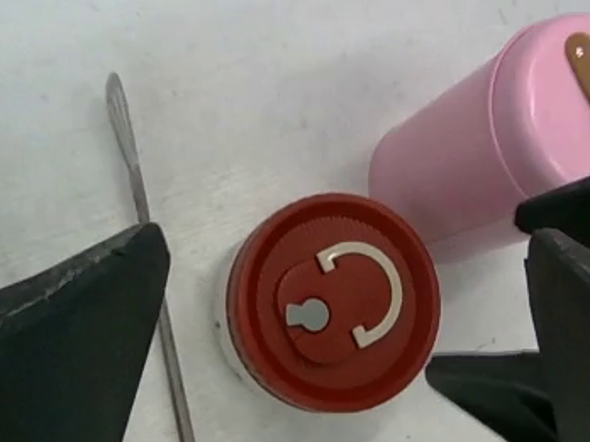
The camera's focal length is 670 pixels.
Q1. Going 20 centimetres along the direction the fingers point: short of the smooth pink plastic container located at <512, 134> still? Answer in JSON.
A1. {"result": false}

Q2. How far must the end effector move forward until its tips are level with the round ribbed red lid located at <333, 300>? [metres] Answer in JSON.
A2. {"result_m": 0.086}

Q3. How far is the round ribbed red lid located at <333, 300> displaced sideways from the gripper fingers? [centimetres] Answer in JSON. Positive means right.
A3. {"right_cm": -1.3}

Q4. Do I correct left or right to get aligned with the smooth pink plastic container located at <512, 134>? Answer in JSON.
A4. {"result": "right"}

